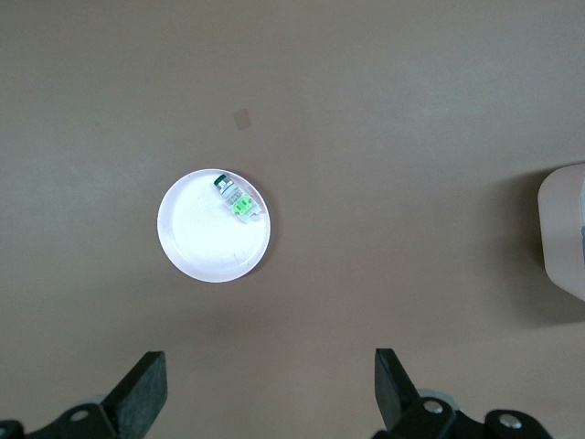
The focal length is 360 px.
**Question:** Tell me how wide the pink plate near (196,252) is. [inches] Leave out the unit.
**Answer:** 7.3

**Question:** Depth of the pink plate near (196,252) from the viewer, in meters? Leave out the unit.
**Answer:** 0.594

